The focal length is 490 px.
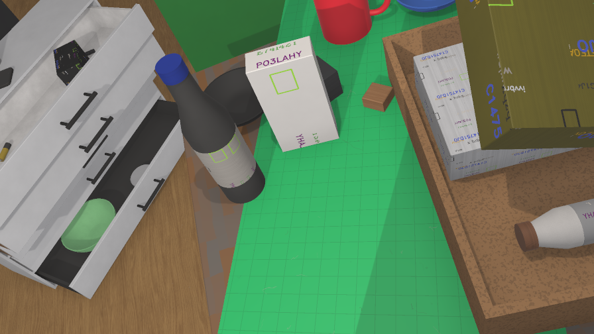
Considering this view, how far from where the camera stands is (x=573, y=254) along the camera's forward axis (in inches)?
20.30

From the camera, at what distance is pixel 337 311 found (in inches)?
21.67

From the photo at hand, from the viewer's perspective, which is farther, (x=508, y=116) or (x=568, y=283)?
(x=568, y=283)

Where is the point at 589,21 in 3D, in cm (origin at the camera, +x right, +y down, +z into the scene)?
(28.1, -14.0, 47.5)

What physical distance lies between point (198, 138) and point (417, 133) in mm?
252

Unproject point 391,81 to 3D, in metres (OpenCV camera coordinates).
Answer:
(0.136, -0.123, 0.712)

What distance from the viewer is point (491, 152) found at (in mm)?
562

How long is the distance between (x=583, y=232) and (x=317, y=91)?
0.33 m

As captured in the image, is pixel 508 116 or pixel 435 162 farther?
pixel 435 162

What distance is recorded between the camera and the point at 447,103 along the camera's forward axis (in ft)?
1.93

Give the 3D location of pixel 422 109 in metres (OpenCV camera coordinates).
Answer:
(0.173, -0.080, 0.681)

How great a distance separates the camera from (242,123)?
72.0 cm

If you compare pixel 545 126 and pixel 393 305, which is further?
pixel 393 305

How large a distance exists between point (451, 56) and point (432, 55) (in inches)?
0.90

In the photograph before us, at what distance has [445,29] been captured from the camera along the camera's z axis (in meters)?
0.67

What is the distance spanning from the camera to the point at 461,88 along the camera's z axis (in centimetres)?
59.5

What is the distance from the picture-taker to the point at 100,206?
1540mm

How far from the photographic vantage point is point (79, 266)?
1.47 m

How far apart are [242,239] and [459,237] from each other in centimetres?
27.8

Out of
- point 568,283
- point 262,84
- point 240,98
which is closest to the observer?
point 568,283

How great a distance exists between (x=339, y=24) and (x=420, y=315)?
46.0 centimetres

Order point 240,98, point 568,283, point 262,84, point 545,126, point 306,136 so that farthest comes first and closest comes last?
1. point 240,98
2. point 306,136
3. point 262,84
4. point 568,283
5. point 545,126

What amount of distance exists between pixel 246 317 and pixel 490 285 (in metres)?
0.27
